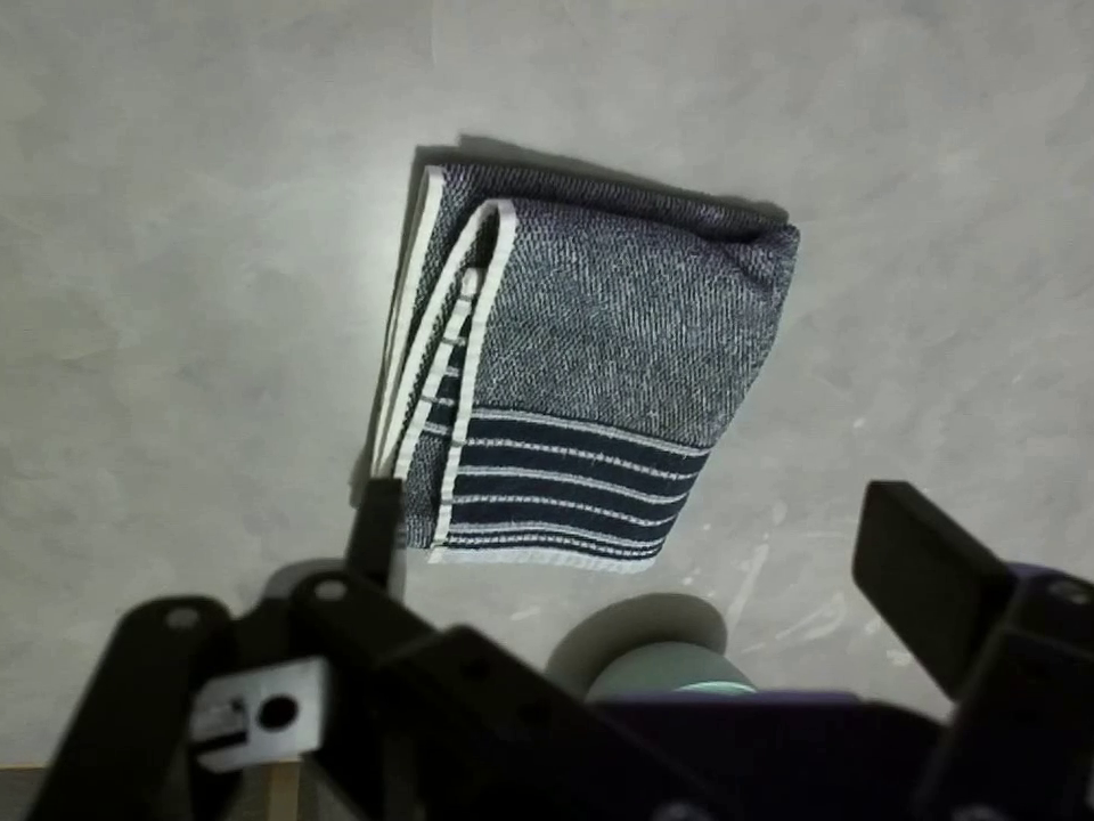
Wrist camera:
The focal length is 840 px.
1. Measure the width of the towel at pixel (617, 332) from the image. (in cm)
21.3 cm
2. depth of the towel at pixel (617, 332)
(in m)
0.464 m
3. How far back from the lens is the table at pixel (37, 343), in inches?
17.5 in
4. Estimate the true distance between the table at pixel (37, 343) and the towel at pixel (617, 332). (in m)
0.312 m
